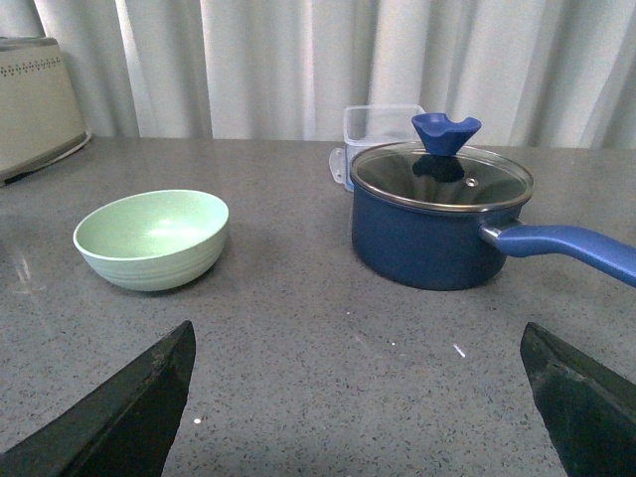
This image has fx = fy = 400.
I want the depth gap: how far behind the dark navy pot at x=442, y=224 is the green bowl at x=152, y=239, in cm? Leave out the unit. 10
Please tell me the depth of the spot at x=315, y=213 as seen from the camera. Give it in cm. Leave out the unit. 51
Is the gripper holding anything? No, the gripper is open and empty.
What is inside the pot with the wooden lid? The pot's lid is glass, not wooden
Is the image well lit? Yes, bright and even
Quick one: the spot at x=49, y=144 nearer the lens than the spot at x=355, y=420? Nope
